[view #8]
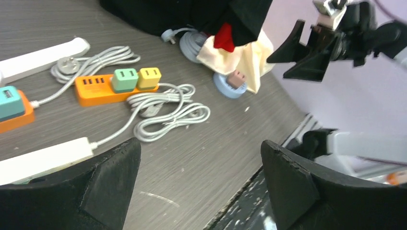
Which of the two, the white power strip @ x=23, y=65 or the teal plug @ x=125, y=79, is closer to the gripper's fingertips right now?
The teal plug.

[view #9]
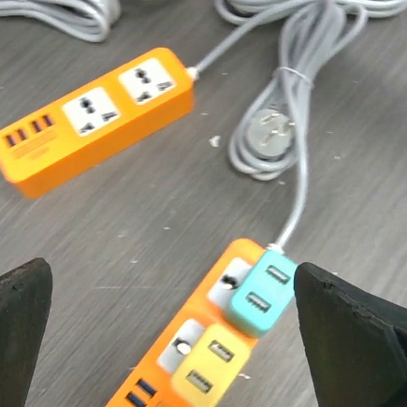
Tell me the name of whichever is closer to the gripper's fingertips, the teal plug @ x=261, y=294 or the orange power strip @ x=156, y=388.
The teal plug.

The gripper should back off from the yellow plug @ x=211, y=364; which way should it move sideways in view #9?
Left.

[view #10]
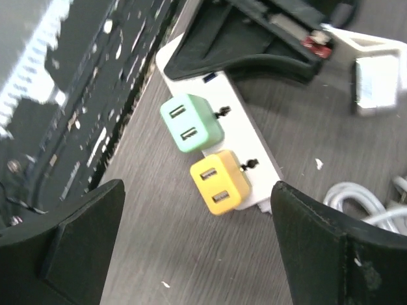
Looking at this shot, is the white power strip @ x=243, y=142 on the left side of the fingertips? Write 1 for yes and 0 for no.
0

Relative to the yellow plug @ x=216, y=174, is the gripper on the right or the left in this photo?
Left.

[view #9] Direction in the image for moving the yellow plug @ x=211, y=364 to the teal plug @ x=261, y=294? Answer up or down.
Up.

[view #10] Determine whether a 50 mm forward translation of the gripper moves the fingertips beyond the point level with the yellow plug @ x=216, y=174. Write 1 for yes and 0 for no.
1

